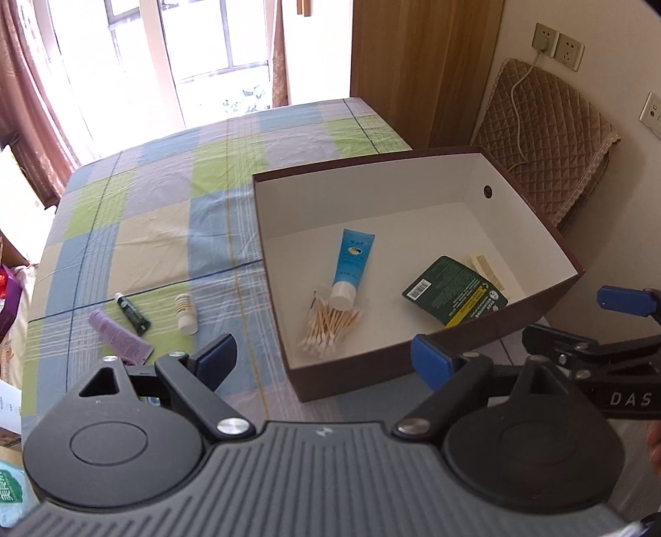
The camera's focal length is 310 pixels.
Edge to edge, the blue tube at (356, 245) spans 33 millimetres.
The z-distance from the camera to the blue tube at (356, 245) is 427 millimetres.
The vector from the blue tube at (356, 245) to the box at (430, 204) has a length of 157 millimetres.
